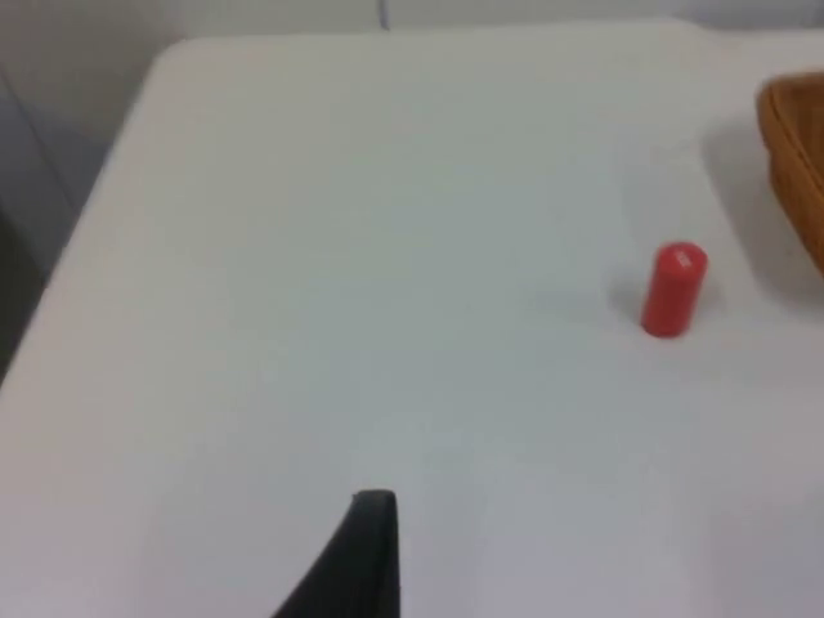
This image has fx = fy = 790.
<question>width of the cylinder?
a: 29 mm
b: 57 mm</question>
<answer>a</answer>
